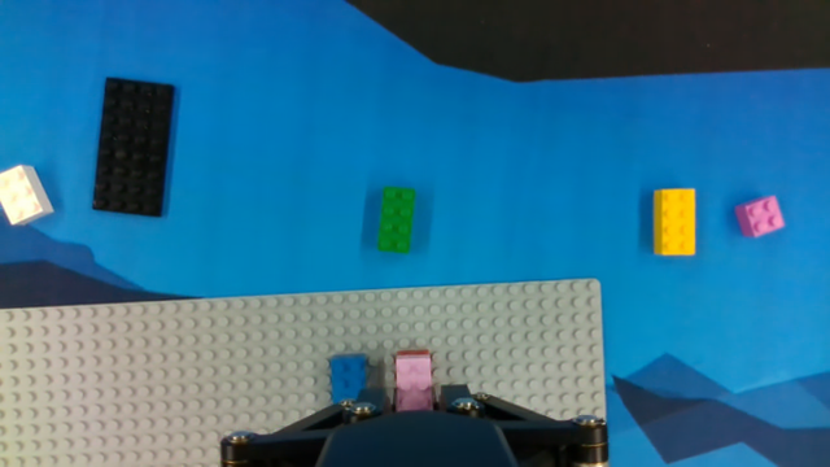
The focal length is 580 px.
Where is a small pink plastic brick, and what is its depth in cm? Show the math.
Pixel: (759, 213)
Opposite edges: (754, 201), (764, 232)
Size in the image = sqrt((764 - 754)^2 + (232 - 201)^2) = 33 px
Actual size: about 1.6 cm
Distance from the camera = focal length * actual size / size in the image = 580 * 1.6 / 33 = 28.1 cm
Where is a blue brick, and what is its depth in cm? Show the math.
Pixel: (346, 363)
Opposite edges: (331, 379), (366, 377)
Size in the image = sqrt((366 - 331)^2 + (379 - 377)^2) = 35 px
Actual size: about 1.6 cm
Distance from the camera = focal length * actual size / size in the image = 580 * 1.6 / 35 = 26.5 cm
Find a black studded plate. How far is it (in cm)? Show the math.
Pixel: (134, 143)
Opposite edges: (127, 212), (140, 81)
Size in the image = sqrt((140 - 127)^2 + (212 - 81)^2) = 132 px
Actual size: about 6.3 cm
Distance from the camera = focal length * actual size / size in the image = 580 * 6.3 / 132 = 27.7 cm
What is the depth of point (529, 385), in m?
0.29
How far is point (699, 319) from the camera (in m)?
0.30
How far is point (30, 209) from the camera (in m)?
0.28
